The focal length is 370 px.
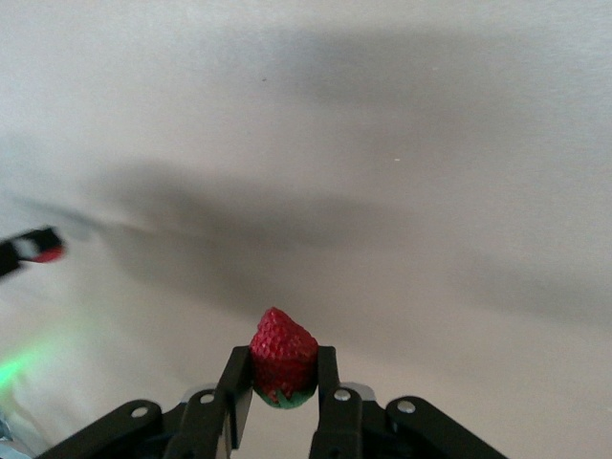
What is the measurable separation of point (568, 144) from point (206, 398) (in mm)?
212

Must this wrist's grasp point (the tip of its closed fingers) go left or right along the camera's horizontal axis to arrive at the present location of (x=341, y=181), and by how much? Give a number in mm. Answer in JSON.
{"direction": "right", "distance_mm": 34}

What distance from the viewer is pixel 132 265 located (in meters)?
0.394

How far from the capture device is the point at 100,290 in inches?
17.25

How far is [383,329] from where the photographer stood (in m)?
0.291

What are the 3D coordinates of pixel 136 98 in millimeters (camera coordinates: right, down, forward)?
(-141, -108, 301)

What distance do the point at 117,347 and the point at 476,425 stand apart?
0.427 metres

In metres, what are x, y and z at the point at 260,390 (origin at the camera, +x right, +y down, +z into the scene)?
(-0.020, 0.065, 0.150)

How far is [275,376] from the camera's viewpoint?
5.77 inches

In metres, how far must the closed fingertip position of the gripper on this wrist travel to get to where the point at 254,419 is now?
0.293

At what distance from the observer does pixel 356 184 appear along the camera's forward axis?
0.832 feet

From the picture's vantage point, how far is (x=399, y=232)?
0.255 m

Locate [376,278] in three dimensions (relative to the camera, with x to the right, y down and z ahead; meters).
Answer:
(0.051, 0.036, 0.277)

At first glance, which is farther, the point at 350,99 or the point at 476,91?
the point at 350,99

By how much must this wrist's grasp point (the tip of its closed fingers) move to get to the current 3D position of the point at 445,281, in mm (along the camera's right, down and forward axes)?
(105, -25, 91)

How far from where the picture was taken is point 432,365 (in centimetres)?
28.6

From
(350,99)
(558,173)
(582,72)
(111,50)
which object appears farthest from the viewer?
(111,50)

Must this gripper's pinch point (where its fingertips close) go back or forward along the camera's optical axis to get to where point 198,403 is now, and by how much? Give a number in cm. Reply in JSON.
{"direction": "back", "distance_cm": 5.0}

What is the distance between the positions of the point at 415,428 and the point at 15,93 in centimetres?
44.4

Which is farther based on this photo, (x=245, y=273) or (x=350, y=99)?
(x=245, y=273)

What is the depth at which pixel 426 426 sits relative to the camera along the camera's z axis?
99 mm

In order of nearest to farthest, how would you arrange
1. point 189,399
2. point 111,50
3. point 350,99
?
point 189,399 < point 350,99 < point 111,50

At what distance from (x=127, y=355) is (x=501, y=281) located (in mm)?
449

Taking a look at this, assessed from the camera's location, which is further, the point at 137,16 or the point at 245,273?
the point at 245,273

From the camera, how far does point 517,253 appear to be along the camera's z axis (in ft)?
0.747

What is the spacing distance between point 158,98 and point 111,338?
0.336m

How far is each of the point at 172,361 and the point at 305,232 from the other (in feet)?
0.879
